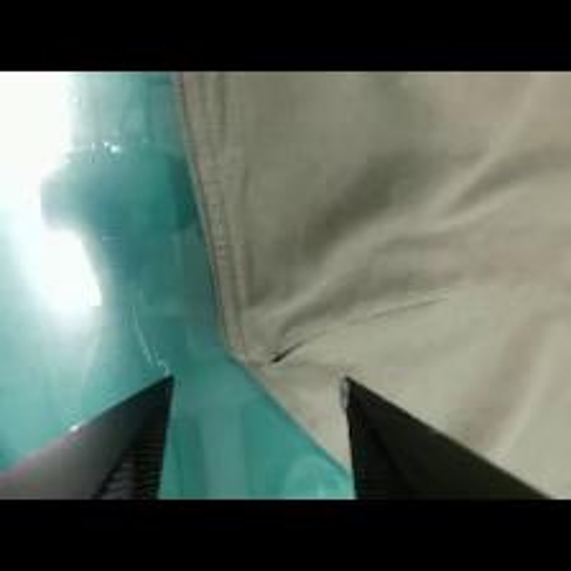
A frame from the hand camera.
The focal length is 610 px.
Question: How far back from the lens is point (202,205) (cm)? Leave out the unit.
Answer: 21.1

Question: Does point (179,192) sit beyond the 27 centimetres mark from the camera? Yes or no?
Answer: No.

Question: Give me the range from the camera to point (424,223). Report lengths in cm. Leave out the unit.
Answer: 23.1

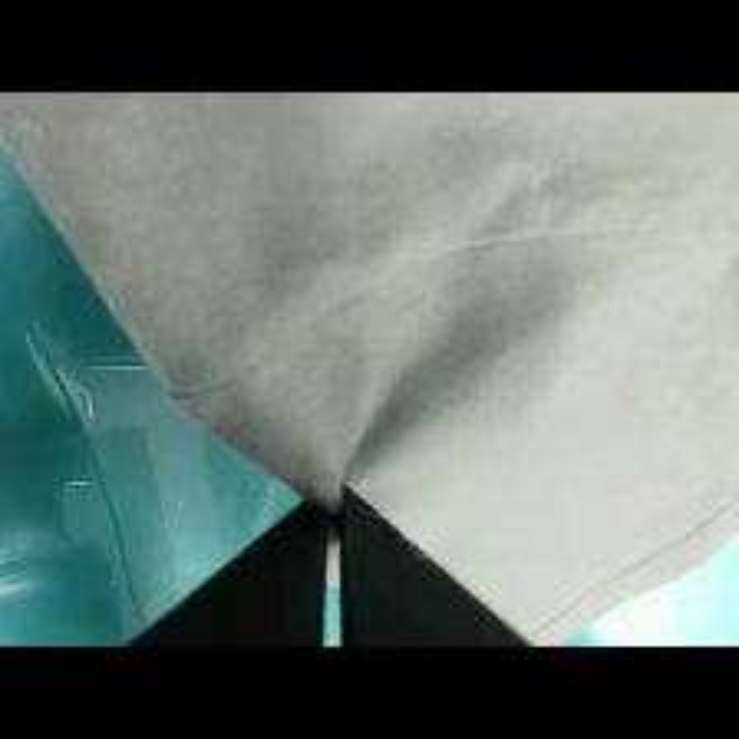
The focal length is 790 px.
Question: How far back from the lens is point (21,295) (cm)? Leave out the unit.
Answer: 14.1

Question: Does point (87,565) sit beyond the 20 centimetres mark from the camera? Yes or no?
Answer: No.

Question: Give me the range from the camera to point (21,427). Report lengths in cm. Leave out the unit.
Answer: 15.3

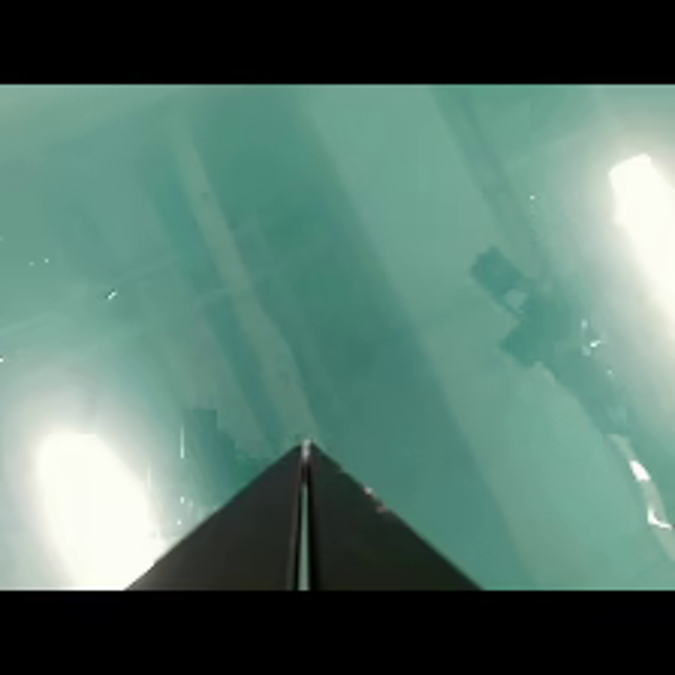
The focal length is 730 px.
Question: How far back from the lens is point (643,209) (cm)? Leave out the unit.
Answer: 48.7

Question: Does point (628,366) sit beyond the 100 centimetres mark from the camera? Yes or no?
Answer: No.

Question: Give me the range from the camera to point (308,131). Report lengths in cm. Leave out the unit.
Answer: 46.5

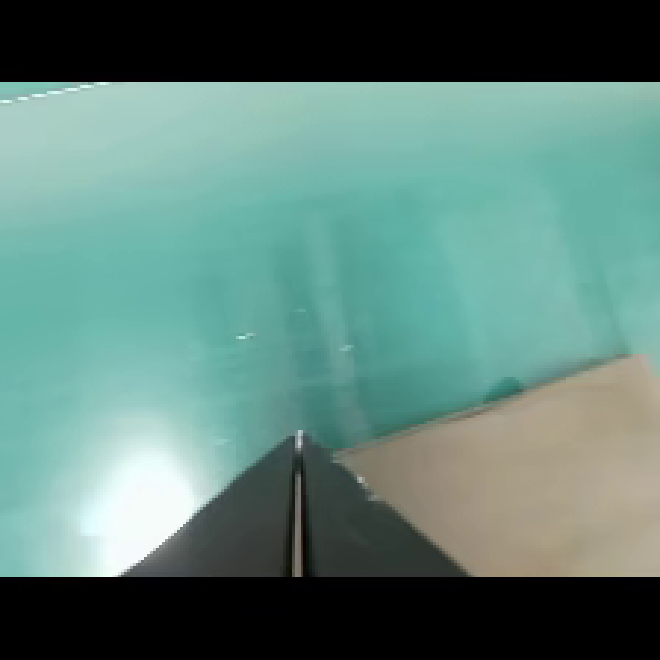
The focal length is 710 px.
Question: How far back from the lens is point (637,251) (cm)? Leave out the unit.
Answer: 55.0

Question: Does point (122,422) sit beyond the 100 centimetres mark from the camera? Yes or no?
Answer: No.

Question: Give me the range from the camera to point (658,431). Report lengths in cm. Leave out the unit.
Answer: 50.3

